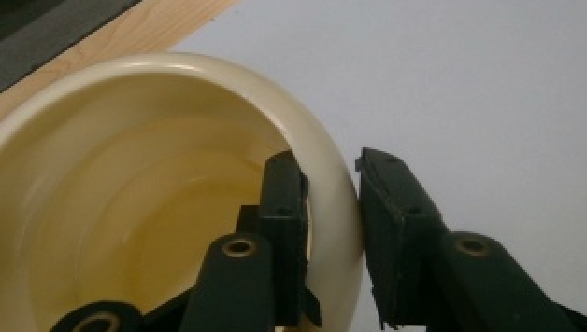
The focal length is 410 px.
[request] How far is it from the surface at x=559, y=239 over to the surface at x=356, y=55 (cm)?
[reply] 17.1 cm
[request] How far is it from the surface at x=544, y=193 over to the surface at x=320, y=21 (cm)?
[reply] 19.3 cm
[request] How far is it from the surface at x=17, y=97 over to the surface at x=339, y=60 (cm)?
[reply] 26.7 cm
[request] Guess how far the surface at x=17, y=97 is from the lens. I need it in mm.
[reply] 333 mm
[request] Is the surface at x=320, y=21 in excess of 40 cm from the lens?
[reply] No
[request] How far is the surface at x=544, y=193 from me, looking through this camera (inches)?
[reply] 9.0 in
